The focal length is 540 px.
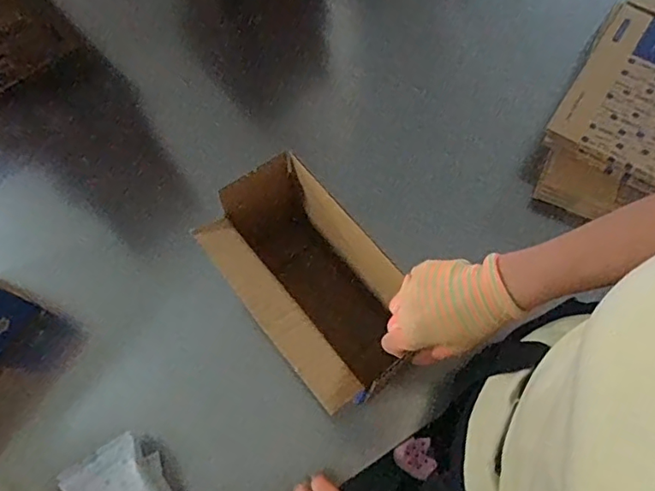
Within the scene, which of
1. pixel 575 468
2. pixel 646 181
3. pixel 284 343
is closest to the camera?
pixel 575 468

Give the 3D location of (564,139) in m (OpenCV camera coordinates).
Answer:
(0.295, -0.133, 0.678)

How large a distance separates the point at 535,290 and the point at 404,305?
0.370ft

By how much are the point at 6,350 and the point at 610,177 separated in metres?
0.77

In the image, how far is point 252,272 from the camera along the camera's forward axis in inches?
21.71

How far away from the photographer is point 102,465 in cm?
57.0

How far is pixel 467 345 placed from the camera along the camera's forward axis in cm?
47.3

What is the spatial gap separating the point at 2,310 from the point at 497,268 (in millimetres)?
553

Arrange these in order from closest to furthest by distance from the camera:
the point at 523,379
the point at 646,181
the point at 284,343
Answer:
the point at 523,379 → the point at 284,343 → the point at 646,181

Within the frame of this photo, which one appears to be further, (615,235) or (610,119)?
(610,119)

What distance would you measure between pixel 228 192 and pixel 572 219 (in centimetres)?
45.8

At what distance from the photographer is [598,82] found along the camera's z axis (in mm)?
689

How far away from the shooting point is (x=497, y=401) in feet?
1.45

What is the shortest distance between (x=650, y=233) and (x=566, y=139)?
301 mm

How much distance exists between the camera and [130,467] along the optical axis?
567 millimetres

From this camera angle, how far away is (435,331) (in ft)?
1.54

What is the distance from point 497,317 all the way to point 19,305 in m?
0.54

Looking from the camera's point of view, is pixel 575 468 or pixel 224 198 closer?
pixel 575 468

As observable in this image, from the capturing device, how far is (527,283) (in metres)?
0.45

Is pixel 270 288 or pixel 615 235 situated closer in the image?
pixel 615 235

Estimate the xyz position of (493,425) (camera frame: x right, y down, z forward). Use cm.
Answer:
(13.1, 14.3, 42.9)

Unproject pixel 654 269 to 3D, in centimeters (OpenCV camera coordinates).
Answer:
(15.8, 1.1, 26.2)

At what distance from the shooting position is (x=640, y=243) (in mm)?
412
